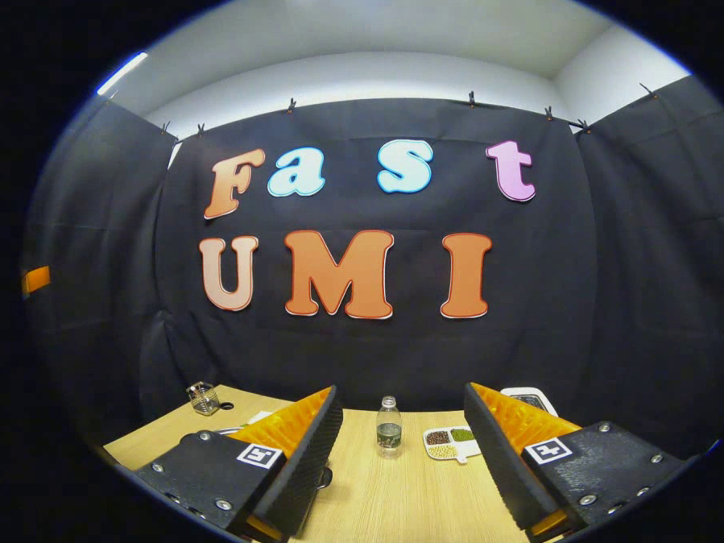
the point at (604, 254) depth estimate: 0.666 meters
camera-to-point at (208, 151) distance: 0.938 meters
depth reading for the point at (221, 327): 0.868 meters
range the point at (221, 327) to the point at (429, 112): 1.270 meters
the point at (315, 199) depth from viewpoint: 0.853 meters
